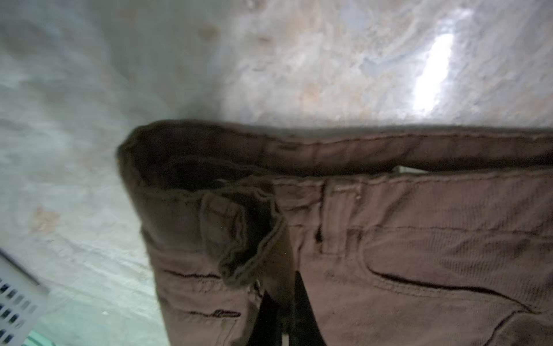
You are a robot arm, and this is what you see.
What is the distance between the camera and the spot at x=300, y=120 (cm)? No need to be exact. It's 9 centimetres away.
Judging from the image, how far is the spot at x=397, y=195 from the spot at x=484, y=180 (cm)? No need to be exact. They're about 4 centimetres apart.
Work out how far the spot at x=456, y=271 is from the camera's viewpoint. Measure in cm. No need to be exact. Depth: 11 centimetres.
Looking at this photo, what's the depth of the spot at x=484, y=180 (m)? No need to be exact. 0.08 metres from the camera.
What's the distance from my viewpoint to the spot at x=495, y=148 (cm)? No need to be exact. That's 8 centimetres.
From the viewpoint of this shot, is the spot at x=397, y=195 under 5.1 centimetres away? no
